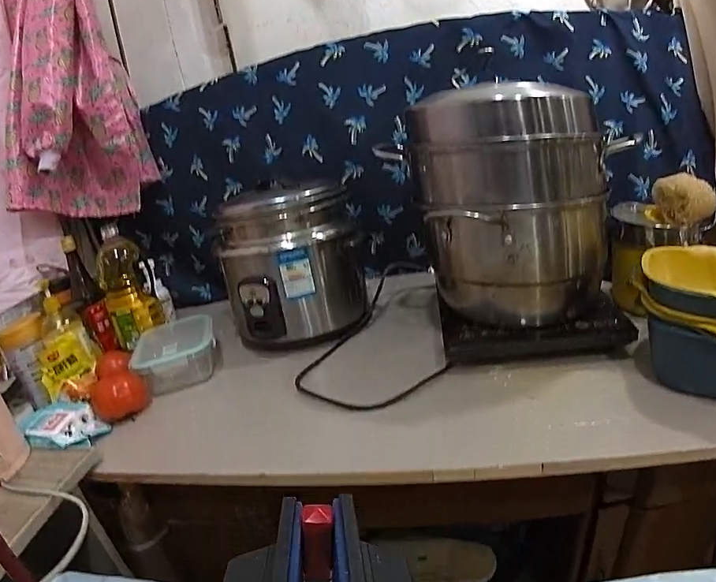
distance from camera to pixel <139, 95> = 42.3 in
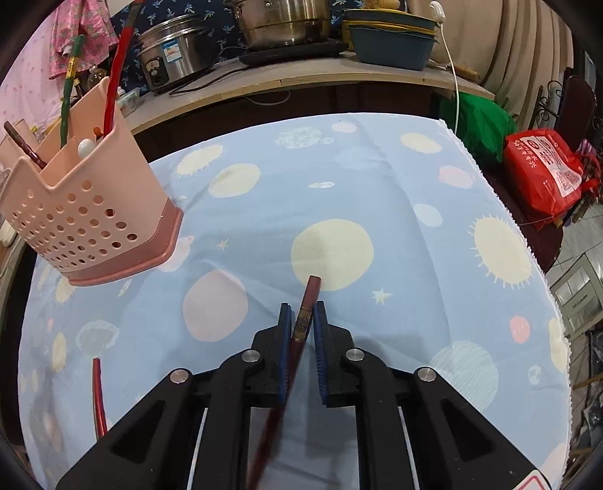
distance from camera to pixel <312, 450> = 3.3 in
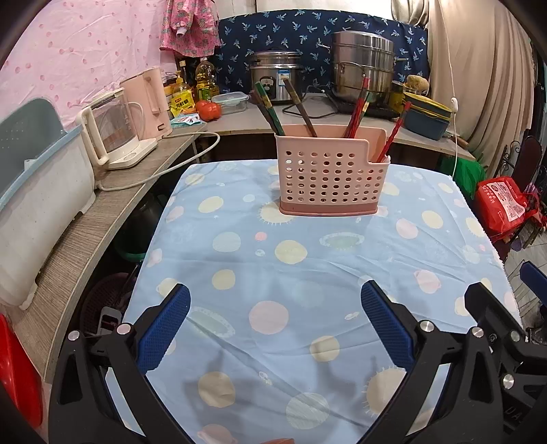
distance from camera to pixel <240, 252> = 12.6 in
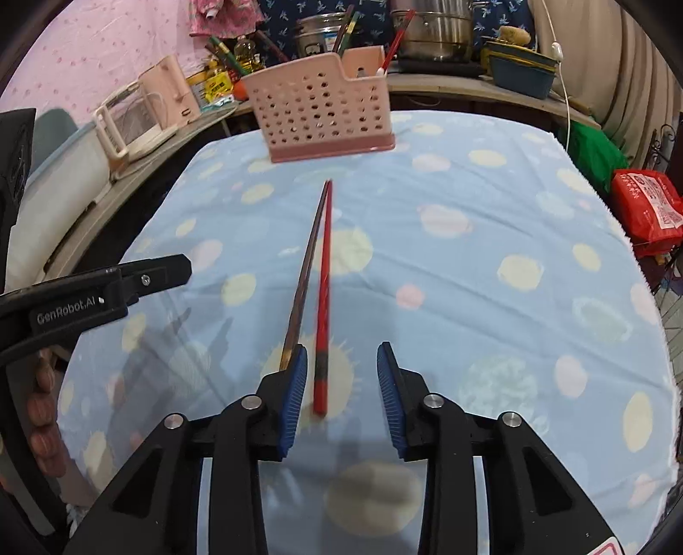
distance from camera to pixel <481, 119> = 14.5 in
